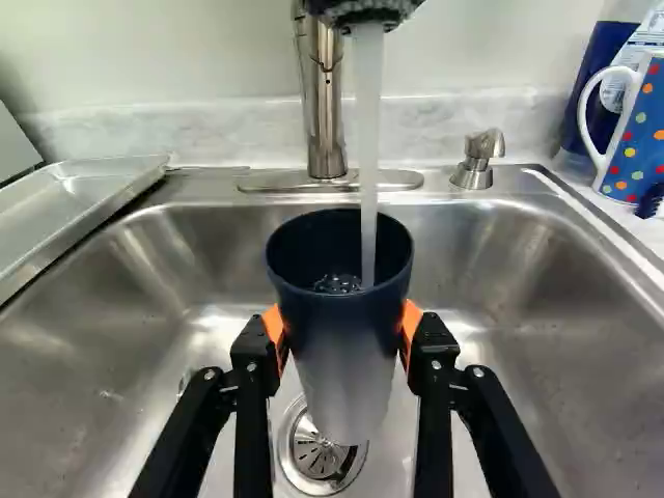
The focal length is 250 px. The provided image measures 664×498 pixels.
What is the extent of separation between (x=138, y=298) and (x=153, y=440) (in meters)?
0.181

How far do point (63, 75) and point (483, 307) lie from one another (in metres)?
0.747

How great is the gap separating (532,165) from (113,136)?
26.44 inches

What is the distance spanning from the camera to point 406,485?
0.896 feet

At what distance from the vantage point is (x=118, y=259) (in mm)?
306

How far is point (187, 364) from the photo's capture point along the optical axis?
369 millimetres

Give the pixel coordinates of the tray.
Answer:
(79, 202)

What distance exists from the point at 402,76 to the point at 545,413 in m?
0.473

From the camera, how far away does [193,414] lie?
0.101 metres

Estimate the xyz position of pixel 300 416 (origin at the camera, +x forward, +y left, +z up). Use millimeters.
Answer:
(332, 54, -212)

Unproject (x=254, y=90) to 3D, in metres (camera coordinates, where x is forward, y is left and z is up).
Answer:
(0.378, 0.132, 0.258)

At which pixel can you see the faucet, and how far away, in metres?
(324, 114), 0.261 metres

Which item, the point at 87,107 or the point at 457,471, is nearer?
the point at 457,471

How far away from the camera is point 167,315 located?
374mm

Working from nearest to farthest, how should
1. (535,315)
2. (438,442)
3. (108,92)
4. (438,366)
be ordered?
(438,442)
(438,366)
(535,315)
(108,92)

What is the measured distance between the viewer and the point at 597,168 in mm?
298

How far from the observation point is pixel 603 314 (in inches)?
8.77

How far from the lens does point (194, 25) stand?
0.329 meters

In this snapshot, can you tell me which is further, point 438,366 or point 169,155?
point 169,155
